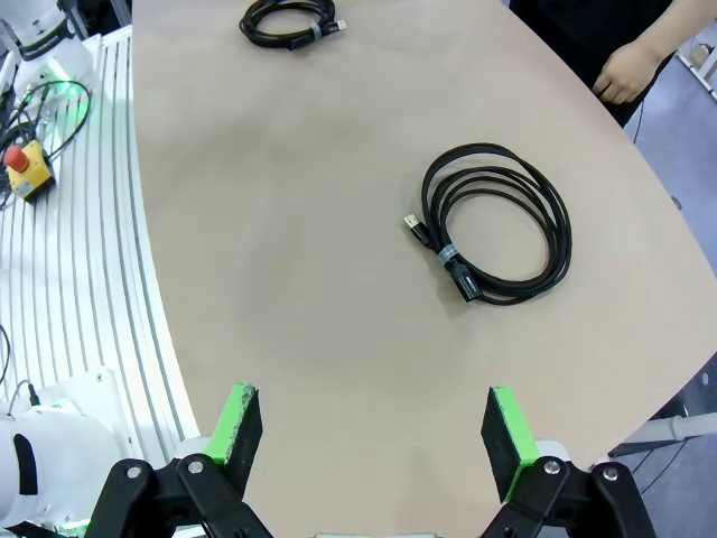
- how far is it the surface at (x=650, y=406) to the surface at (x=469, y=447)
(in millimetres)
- The distance separating the surface at (x=650, y=406) and the surface at (x=469, y=447) is roughly 203 millimetres.
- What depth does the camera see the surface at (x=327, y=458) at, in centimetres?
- The surface at (x=327, y=458) lies at roughly 30.4 centimetres from the camera.
